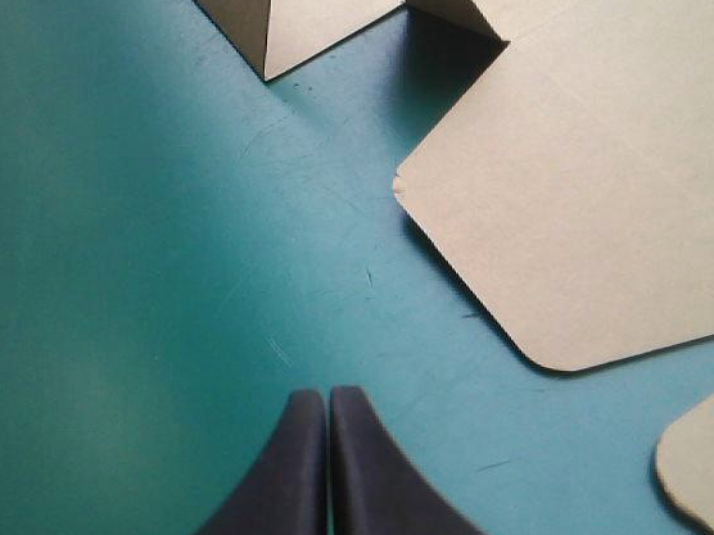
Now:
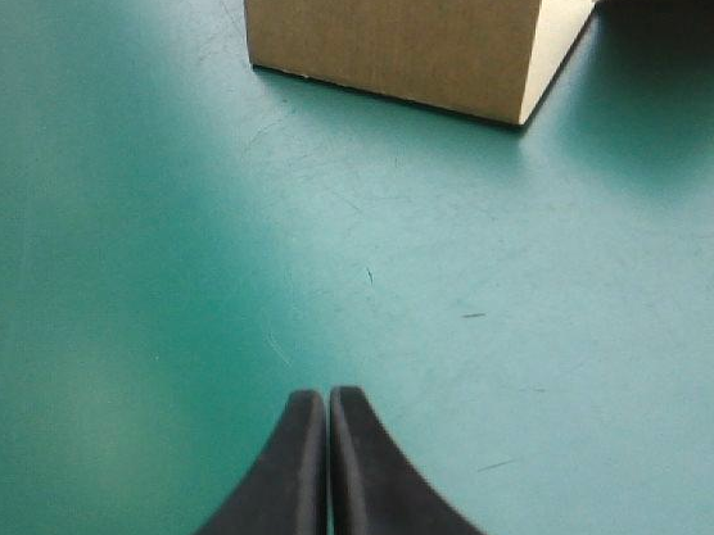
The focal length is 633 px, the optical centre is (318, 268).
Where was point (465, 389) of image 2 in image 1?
[465, 389]
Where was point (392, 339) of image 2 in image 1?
[392, 339]
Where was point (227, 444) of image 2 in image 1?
[228, 444]
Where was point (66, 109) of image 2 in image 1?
[64, 109]
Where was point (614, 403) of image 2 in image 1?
[613, 403]
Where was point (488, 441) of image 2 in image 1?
[488, 441]
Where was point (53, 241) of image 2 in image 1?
[52, 241]
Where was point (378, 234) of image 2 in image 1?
[377, 234]
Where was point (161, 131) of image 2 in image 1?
[160, 131]
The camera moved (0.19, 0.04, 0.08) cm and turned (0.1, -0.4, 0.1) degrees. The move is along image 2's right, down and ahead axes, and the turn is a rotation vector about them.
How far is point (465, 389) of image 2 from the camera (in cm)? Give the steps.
In image 1: (465, 389)
Lens distortion: small
Without the rotation = (465, 389) rotated by (-0.1, 0.4, -0.1) degrees = (470, 390)
Parallax in x = 470 - 465 = 5 px, too small to triangulate
Depth by eye ≈ 25.1 cm
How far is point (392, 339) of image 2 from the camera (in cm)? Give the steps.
In image 1: (392, 339)
Lens distortion: small
Without the rotation = (392, 339) rotated by (-0.1, 0.4, -0.1) degrees = (397, 340)
Parallax in x = 397 - 392 = 5 px, too small to triangulate
Depth by eye ≈ 27.1 cm
